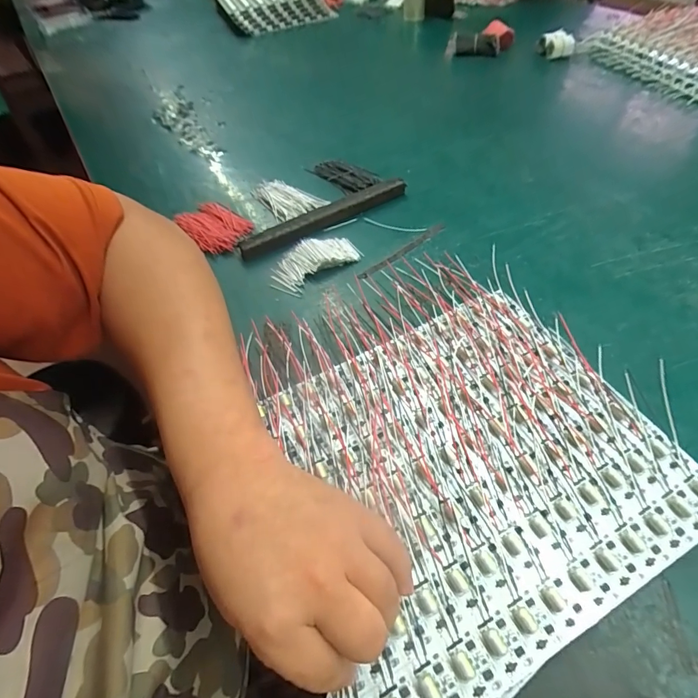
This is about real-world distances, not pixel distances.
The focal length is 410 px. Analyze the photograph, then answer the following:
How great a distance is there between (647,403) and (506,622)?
0.23 meters

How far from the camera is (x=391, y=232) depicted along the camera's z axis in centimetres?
51.7

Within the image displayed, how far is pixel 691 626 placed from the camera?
9.97 inches

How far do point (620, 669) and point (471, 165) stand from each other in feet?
1.98

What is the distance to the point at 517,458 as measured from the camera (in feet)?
0.99

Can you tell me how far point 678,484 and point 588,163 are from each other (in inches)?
19.19

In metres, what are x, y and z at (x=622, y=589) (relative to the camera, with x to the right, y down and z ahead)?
(0.169, 0.148, 0.252)

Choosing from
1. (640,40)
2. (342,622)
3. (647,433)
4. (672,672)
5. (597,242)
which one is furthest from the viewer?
(640,40)

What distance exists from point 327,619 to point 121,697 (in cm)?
12.4

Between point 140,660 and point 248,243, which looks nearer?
point 140,660

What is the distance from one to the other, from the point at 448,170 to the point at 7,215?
54.6 cm

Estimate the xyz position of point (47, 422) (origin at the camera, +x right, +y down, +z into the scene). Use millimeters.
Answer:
(-181, 44, 245)

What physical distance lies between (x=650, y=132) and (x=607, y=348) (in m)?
0.49

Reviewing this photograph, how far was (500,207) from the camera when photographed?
0.54 meters

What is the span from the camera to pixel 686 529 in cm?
27.0

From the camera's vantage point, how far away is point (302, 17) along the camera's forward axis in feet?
3.90

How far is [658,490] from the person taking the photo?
28.6 centimetres

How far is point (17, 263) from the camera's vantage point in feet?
0.76

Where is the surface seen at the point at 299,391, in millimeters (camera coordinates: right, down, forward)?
(-42, 36, 353)

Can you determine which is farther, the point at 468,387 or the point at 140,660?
the point at 468,387

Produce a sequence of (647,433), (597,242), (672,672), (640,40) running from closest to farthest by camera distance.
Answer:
(672,672) < (647,433) < (597,242) < (640,40)

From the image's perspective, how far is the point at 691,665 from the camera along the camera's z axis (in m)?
0.24
